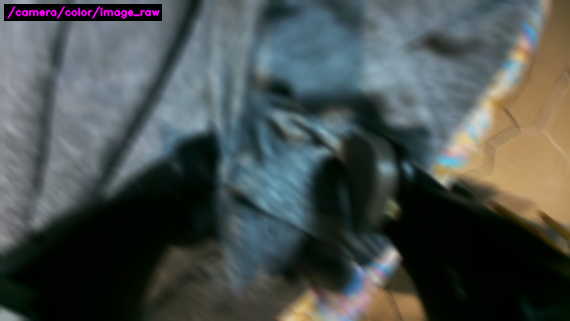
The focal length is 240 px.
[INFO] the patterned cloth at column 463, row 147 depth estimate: 0.153 m.
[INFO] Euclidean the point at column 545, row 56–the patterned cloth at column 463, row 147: 1.105 m.
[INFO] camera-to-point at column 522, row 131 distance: 0.942 m.
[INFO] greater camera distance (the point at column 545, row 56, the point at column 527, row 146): The point at column 527, row 146.
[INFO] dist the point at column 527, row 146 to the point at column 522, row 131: 0.078 m.
